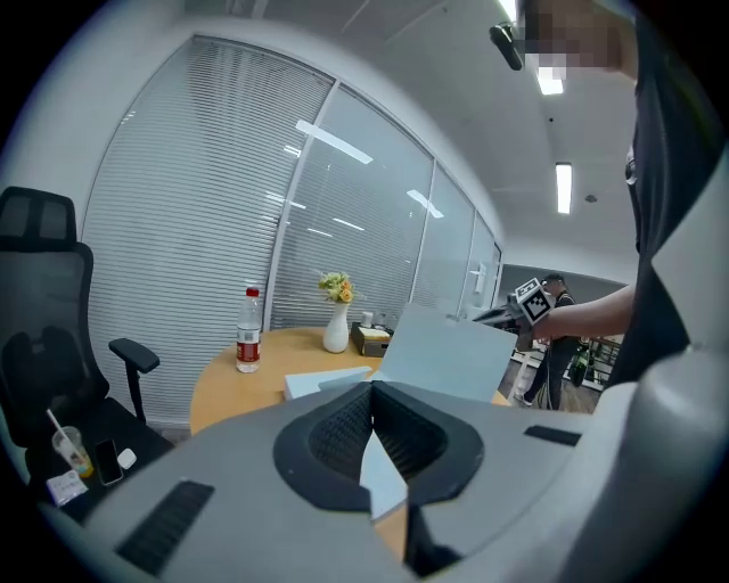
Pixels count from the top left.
the depth at the surface at (525, 311)?
292 mm
How far away from the viewer does the surface at (349, 323) sit?
1128 mm
How far do you reckon the surface at (349, 323) is from the surface at (321, 310)?
217 mm
